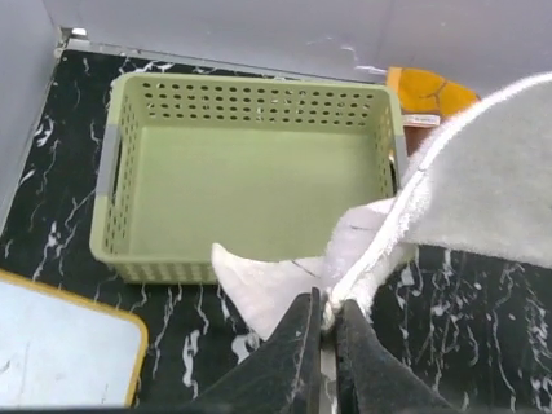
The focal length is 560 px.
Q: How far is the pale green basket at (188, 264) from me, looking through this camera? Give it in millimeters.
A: 515 millimetres
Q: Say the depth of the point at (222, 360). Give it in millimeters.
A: 541 millimetres
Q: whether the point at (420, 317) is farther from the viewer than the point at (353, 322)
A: Yes
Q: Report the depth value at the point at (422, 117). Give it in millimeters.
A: 644 millimetres
